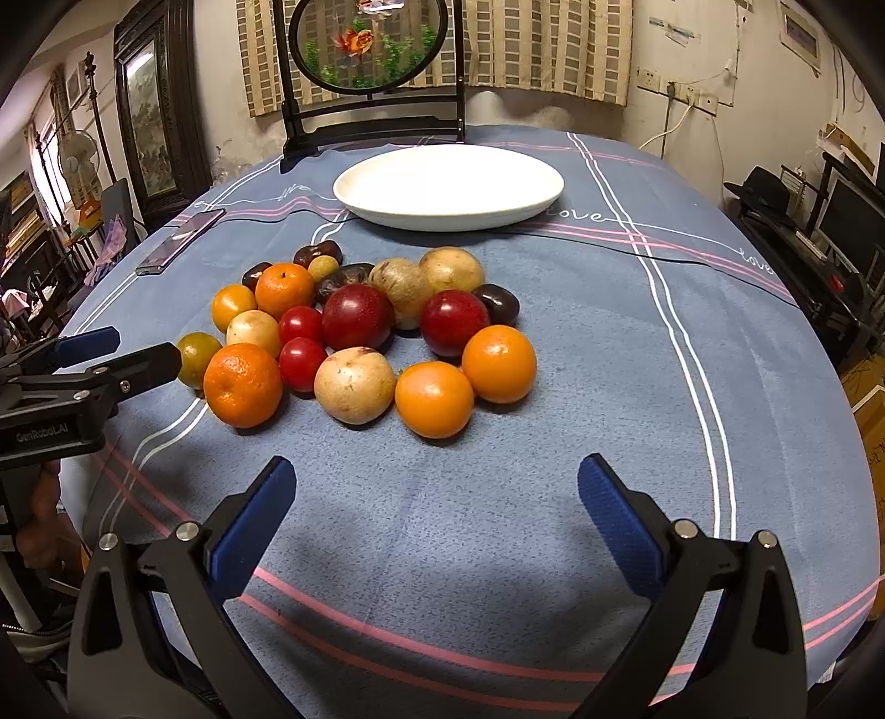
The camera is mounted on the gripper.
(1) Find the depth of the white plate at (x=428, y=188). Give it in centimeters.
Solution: 36.8 cm
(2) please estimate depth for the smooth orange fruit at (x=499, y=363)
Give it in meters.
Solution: 0.152 m
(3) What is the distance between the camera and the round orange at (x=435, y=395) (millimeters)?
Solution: 145 mm
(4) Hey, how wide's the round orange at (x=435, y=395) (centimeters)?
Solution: 3.5 cm
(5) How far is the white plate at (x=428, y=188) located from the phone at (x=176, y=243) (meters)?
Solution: 0.355 m
